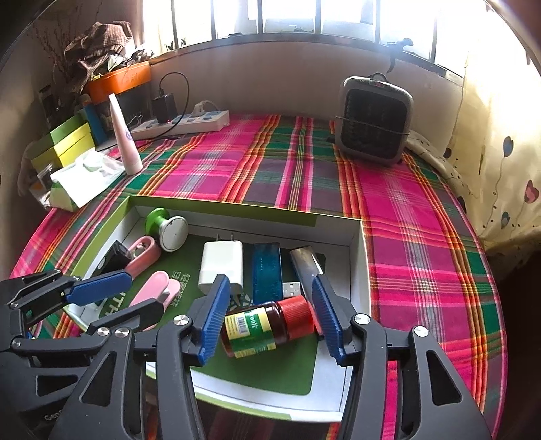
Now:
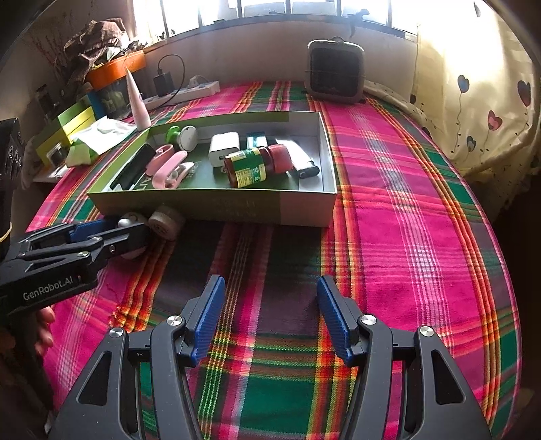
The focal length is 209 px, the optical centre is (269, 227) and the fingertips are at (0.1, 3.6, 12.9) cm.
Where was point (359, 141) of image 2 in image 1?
[400, 252]
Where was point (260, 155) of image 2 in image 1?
[269, 331]
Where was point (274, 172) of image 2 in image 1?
[287, 341]
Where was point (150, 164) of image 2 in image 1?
[126, 268]
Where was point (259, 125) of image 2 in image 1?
[273, 227]
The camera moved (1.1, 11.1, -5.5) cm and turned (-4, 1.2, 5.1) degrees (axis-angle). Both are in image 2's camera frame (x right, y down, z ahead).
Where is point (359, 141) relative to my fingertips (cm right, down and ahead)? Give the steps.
Same point in image 1: (400, 252)
Lens distortion: too large to triangulate
Depth by eye: about 23.7 cm
Right of the camera: about 11.7 cm
Down from the camera: about -11.1 cm
From the fingertips = (right, down, depth) - fingertips = (11.7, -11.1, 23.7) - (0.1, 3.6, 12.9) = (11.6, -14.7, 10.8) cm
Would the fingertips close on that exact spot? no
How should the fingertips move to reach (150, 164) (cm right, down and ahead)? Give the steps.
Same point in image 1: (126, 268)
Lens distortion: too large to triangulate
Depth by eye: about 20.5 cm
Right of the camera: about -13.7 cm
Down from the camera: about -7.2 cm
From the fingertips = (right, down, depth) - fingertips = (-13.7, -7.2, 20.5) - (0.1, 3.6, 12.9) = (-13.8, -10.8, 7.6) cm
Would the fingertips close on that exact spot? no
